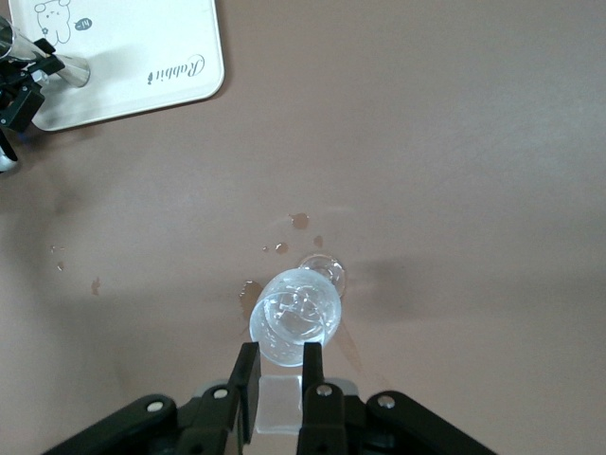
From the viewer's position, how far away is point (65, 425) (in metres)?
0.573

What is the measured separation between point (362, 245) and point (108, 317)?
1.286 feet

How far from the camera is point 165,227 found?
20.41 inches

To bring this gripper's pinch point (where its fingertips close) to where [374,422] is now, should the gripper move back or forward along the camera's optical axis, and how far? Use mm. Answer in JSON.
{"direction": "back", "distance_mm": 58}

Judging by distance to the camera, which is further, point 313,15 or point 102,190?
point 102,190

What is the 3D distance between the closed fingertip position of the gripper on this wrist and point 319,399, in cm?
5.4

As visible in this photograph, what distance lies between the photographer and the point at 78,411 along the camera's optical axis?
1.862ft

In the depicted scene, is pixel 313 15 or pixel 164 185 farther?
pixel 164 185

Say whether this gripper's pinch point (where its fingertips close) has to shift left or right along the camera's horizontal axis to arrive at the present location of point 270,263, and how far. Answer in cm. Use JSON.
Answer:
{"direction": "left", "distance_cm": 3.6}

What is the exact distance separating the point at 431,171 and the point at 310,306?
0.240 meters

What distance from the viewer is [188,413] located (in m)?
0.112

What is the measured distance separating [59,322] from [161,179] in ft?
0.930

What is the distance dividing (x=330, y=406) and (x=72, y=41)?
24.62 inches

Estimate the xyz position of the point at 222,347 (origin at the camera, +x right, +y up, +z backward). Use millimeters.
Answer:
(-116, -167, -515)

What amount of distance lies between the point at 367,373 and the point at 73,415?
1.530 feet

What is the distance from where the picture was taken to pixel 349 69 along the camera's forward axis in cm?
45.9

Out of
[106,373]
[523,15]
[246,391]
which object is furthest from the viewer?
[106,373]

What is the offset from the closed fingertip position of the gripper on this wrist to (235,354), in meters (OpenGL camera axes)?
(-0.087, -0.117, -0.349)

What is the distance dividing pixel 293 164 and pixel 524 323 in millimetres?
349

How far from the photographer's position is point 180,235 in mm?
515

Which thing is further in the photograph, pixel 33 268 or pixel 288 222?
pixel 33 268

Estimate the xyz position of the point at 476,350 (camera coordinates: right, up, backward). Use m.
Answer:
(0.215, -0.152, -0.457)

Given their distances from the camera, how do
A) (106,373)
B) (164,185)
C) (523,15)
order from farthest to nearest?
(106,373)
(164,185)
(523,15)

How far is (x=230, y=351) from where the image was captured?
1.685 ft

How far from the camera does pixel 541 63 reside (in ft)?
1.380

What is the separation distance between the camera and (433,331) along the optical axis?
465mm

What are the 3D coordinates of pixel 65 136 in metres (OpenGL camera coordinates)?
(-0.354, 0.136, -0.536)
